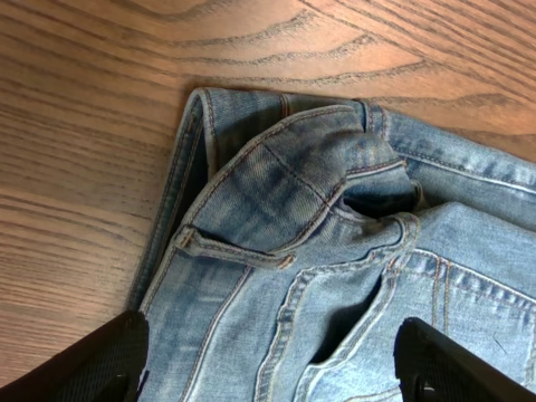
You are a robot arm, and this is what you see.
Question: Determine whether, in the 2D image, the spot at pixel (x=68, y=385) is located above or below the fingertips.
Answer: Below

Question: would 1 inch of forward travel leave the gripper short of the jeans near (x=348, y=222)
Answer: Yes

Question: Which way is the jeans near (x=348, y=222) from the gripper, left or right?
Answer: Right

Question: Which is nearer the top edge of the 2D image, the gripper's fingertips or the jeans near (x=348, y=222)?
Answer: The jeans near (x=348, y=222)

